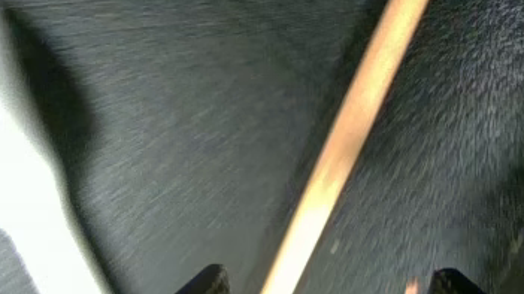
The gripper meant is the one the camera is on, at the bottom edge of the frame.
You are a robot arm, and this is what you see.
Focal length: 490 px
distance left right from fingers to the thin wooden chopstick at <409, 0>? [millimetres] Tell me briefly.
16 mm to the right, roughly.

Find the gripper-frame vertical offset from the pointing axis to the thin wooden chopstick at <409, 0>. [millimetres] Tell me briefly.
Moving 52 mm up aligns it.

